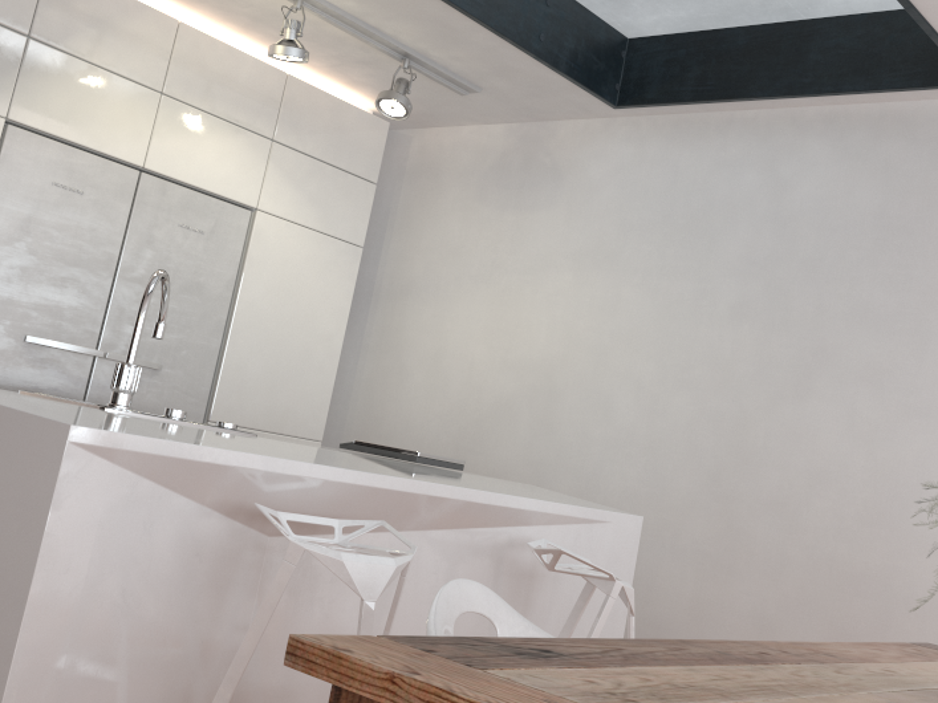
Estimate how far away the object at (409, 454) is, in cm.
402.7
